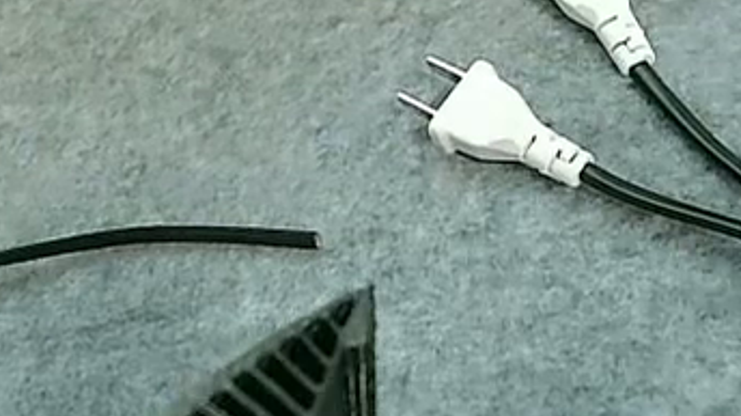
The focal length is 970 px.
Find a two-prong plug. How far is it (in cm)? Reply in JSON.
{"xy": [485, 121], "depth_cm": 23.5}
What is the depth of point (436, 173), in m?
0.245
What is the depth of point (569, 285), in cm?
22.0
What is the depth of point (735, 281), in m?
0.209
